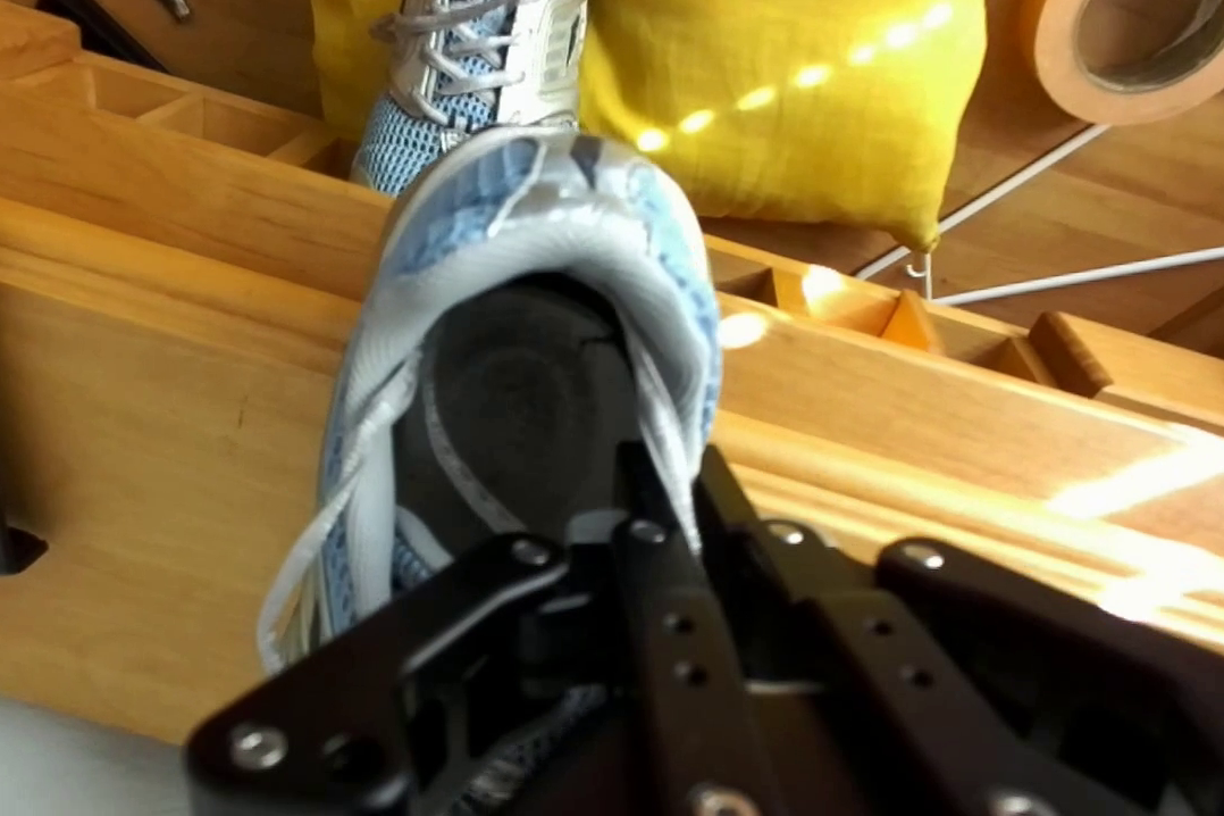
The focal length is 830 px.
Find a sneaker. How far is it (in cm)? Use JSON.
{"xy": [488, 52], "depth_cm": 35.2}
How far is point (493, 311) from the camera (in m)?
0.174
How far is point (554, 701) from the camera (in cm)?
12.3
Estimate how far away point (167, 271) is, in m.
0.240
